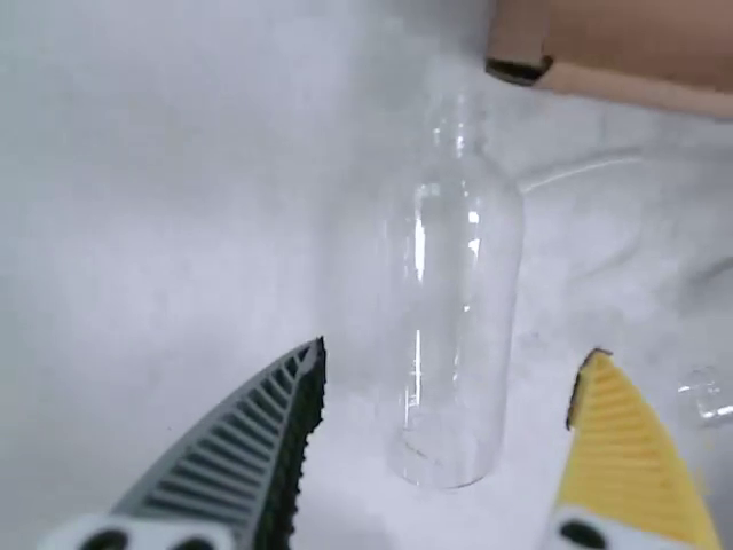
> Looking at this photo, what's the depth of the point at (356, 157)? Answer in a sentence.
It's 15.6 centimetres away.
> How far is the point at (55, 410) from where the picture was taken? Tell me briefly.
19.3 centimetres.
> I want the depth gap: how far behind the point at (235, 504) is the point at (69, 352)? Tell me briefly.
Estimated 10.2 centimetres.
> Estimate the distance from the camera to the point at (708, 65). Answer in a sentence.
I'd say 14.4 centimetres.
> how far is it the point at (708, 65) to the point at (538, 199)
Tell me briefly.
Looks like 5.7 centimetres.
